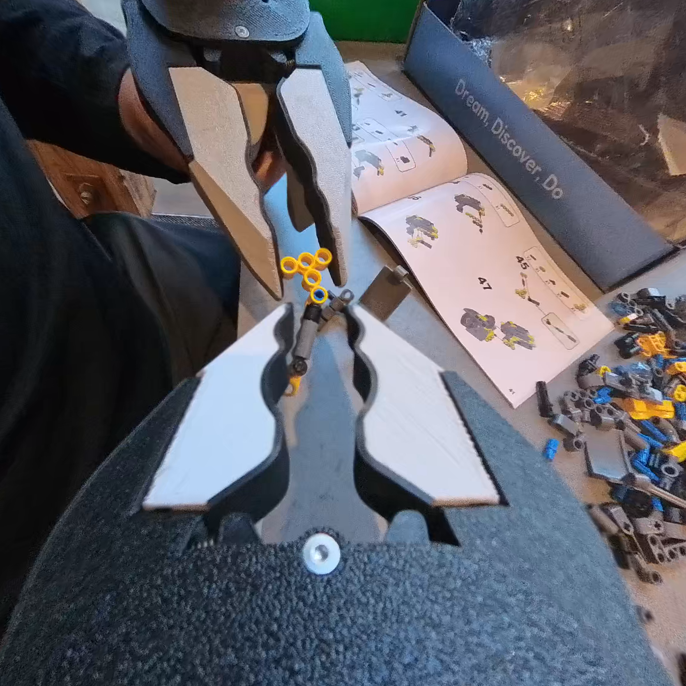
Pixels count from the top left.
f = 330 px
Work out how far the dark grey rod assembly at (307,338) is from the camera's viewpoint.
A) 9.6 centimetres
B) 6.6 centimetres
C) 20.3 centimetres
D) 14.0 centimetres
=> D
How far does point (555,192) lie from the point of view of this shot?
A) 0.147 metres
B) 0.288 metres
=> B
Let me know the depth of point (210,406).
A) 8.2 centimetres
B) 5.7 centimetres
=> A
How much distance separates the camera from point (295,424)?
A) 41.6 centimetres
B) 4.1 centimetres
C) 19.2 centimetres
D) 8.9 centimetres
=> C
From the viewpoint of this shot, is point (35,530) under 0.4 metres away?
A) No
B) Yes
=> B
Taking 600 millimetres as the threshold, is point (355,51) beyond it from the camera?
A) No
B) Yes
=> A
